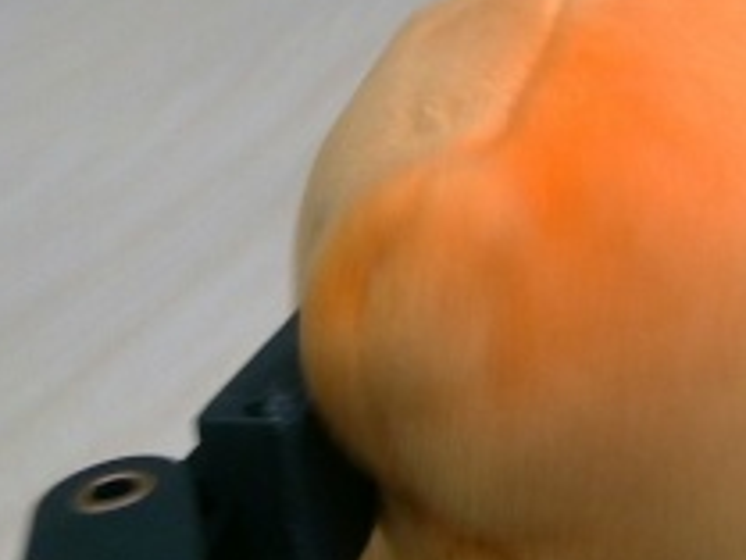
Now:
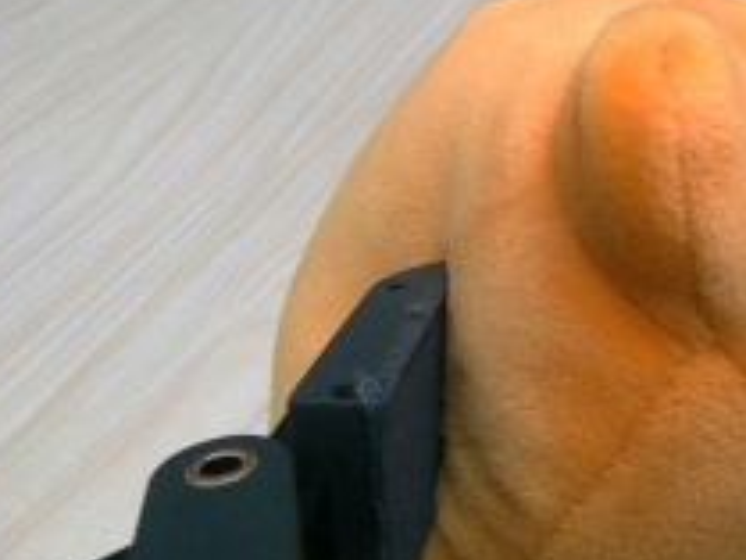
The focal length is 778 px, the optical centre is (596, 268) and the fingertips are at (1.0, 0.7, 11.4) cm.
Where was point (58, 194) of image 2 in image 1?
[93, 166]
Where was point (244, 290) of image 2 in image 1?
[272, 292]
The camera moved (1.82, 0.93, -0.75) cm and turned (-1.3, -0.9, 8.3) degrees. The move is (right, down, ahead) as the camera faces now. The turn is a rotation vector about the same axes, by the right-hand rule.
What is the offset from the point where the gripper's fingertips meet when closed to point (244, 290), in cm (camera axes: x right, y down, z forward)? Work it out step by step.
Match in image 1: (272, 292)
Lens distortion: small
Without the rotation = (272, 292) rotated by (1.3, 0.9, -8.3) degrees = (292, 320)
Shift in x = 292 - 244 = 48 px
Pixels from centre = 292 - 596 = -304 px
Depth = (focal length * move right - pixels from centre * move ahead) / shift = (778 * 1.82 - (-304) * (-0.75)) / 48 = (1415.96 - 228) / 48 = 1187.96 / 48 = 24.7 cm
Right of the camera = (x - centre x) * depth / focal length = (244 - 596) * 24.7 / 778 = -11.2 cm
Down from the camera = (y - centre y) * depth / focal length = (290 - 268) * 24.7 / 778 = 0.7 cm
Offset = (right, down, depth) - fingertips = (-11.2, 0.7, 24.7) - (1.0, 0.7, 11.4) = (-12.2, 0.0, 13.3) cm
Between the fingers? no
